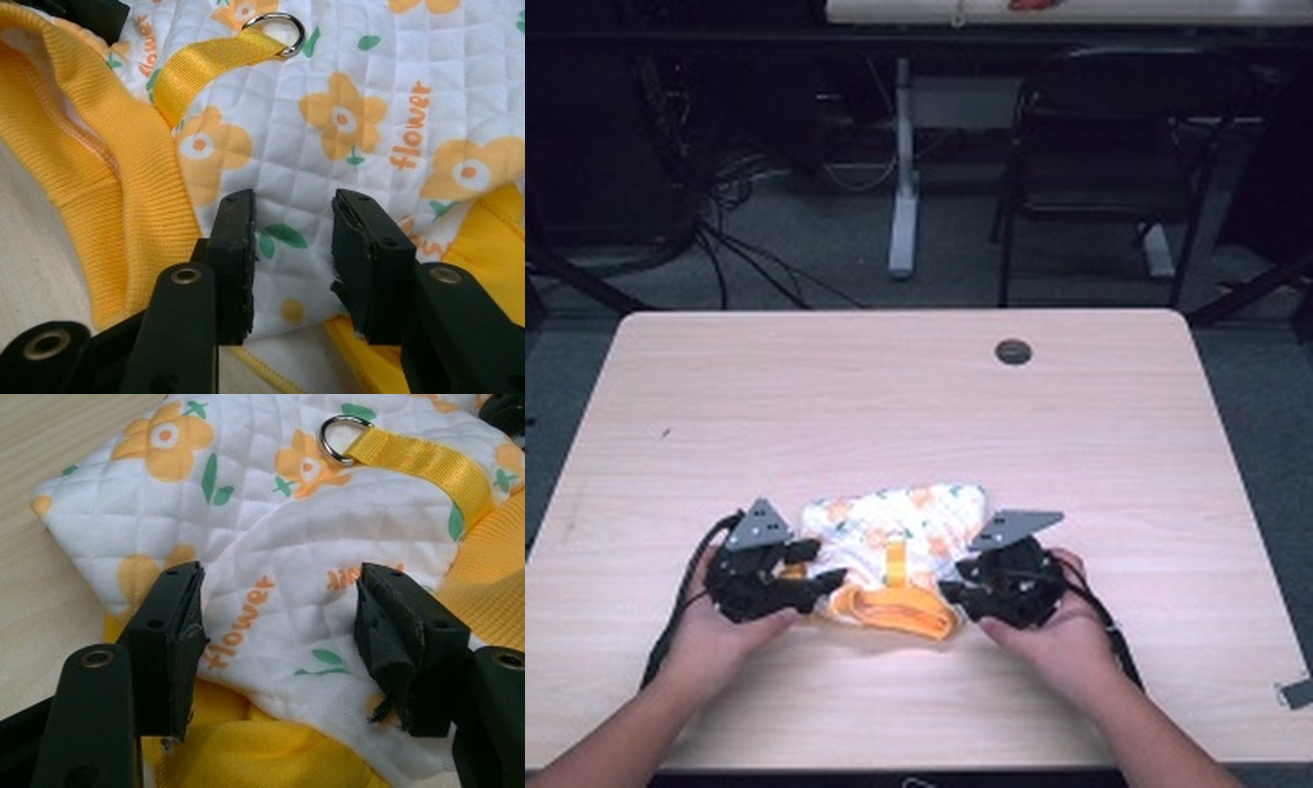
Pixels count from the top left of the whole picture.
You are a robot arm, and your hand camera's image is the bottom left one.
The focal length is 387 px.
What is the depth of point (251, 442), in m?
0.11
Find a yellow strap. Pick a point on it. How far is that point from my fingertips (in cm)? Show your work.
Where the fingertips would meet: at (281, 600), depth ~ 11.4 cm
Yellow strap: at (419, 457), depth ~ 11.5 cm
Ahead = object depth - fingertip depth = 11.5 - 11.4 = 0.1 cm
Right of the fingertips ~ 4.2 cm
Down from the fingertips ~ -4.3 cm
Distance = sqrt(ahead**2 + right**2 + down**2) = sqrt(0.1**2 + 4.2**2 + (-4.3)**2) = 6.0 cm
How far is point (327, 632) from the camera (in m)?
0.09
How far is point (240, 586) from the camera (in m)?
0.10
